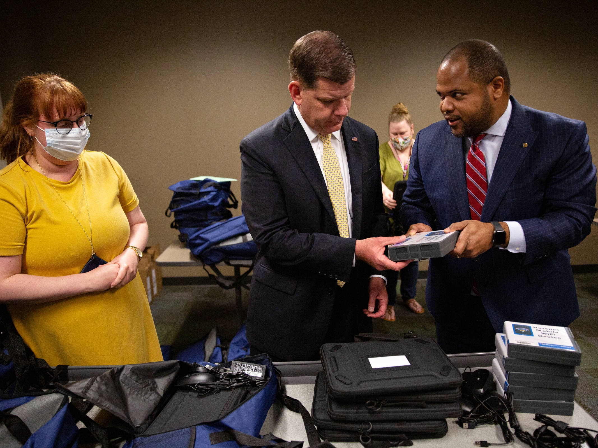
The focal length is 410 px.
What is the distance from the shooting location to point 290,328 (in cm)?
148

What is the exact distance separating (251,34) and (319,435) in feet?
13.1

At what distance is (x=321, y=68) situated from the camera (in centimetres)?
125

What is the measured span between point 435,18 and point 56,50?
379 cm

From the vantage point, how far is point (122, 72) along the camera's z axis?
13.7 ft

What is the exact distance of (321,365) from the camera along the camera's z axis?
1286 mm

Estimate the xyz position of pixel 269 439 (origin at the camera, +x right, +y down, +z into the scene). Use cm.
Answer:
(-7, 51, 97)

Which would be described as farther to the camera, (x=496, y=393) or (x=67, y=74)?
(x=67, y=74)

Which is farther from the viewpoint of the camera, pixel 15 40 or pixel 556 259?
pixel 15 40

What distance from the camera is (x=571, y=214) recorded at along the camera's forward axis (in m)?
1.29

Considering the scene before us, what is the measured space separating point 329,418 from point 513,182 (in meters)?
0.94

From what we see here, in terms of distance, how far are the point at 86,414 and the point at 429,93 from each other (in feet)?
13.8

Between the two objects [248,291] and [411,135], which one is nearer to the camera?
[411,135]

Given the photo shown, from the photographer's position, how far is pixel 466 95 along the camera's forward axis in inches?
51.6

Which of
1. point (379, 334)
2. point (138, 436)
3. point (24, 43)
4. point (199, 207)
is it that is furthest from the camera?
point (24, 43)

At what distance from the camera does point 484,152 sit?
56.3 inches

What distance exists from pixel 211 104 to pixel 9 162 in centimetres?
306

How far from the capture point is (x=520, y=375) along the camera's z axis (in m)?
1.05

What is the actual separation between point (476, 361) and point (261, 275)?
2.56ft

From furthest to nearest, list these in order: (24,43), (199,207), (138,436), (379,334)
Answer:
(24,43)
(199,207)
(379,334)
(138,436)

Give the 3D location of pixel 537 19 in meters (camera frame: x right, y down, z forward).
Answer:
(2.42, -2.08, 4.11)

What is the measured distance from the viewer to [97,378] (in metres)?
1.03

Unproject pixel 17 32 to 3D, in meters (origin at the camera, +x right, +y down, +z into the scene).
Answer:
(-2.49, -1.70, 3.70)
